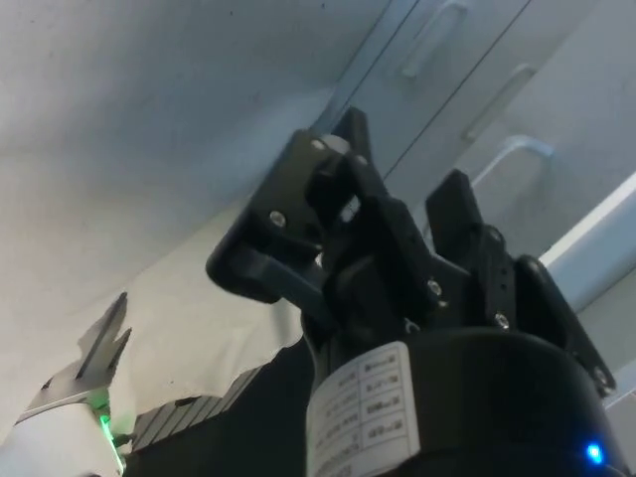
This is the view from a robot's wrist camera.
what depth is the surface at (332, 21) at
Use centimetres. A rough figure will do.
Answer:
48cm
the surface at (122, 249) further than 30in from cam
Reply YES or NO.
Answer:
NO
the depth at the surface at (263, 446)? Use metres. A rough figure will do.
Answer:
1.19m
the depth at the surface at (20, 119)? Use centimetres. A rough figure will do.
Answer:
38cm
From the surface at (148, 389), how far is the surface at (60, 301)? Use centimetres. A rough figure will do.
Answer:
35cm
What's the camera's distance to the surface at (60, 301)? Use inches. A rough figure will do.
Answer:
21in
